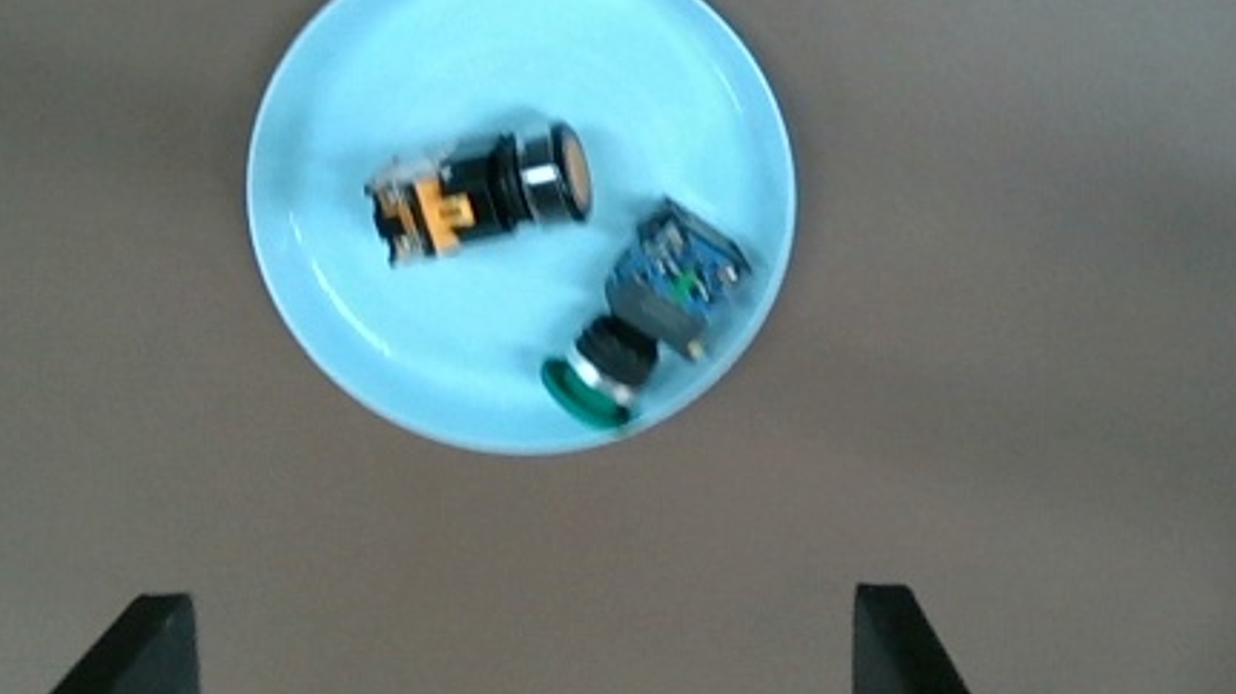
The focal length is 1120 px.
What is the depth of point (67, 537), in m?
0.433
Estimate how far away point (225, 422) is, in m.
0.419
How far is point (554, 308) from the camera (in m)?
0.406
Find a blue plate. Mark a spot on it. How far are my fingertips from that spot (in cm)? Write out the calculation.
Where the fingertips would meet: pixel (533, 610), depth ≈ 16.4 cm
Blue plate: pixel (520, 32), depth ≈ 37.6 cm
Ahead = object depth - fingertip depth = 37.6 - 16.4 = 21.2 cm
Right of the fingertips ≈ -1.7 cm
Down from the fingertips ≈ -11.5 cm
Straight-line distance = sqrt(ahead^2 + right^2 + down^2) = sqrt(21.2^2 + (-1.7)^2 + (-11.5)^2) = 24.2 cm
